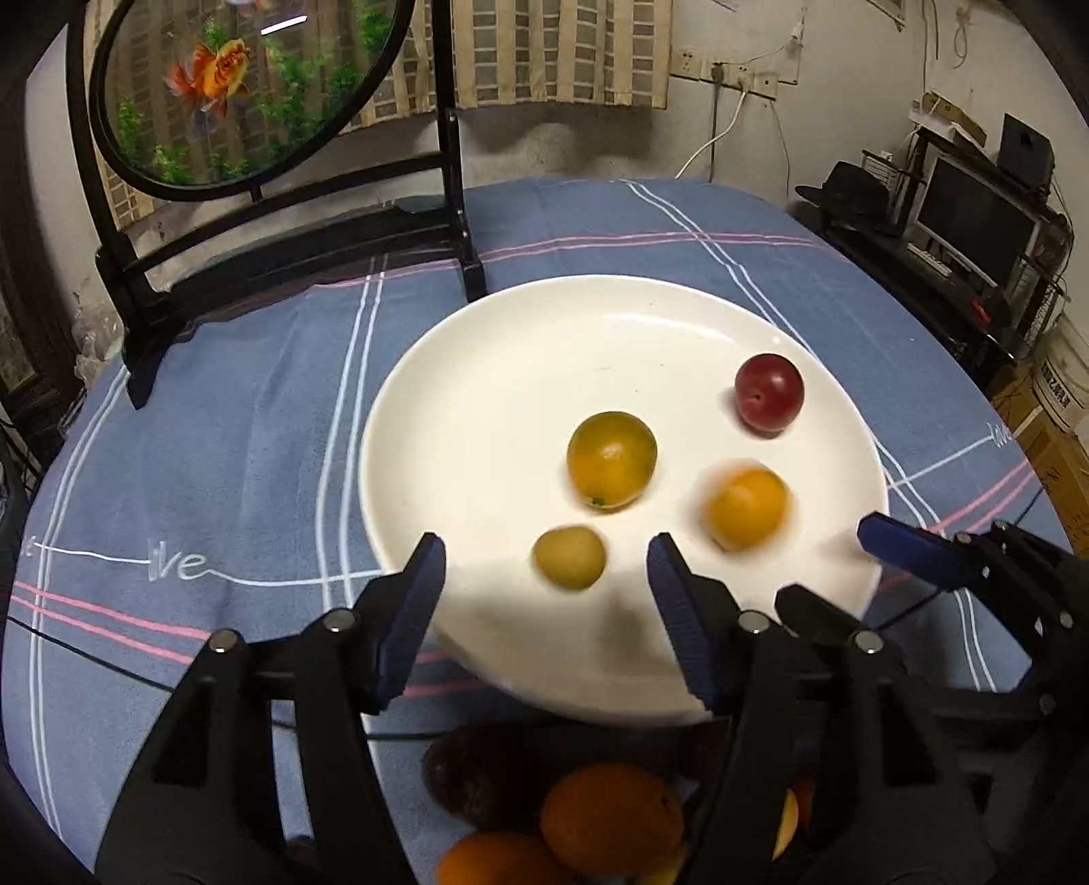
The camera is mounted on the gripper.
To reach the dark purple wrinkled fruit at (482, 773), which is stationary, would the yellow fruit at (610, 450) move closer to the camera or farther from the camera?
closer
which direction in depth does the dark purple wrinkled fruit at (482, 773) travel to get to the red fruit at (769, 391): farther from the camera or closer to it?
farther
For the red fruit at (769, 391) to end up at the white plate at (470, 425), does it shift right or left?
left
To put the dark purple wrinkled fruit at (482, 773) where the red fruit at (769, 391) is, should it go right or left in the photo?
right
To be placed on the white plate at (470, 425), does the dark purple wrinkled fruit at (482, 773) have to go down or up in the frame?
up
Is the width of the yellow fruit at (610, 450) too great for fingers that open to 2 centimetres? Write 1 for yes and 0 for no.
1
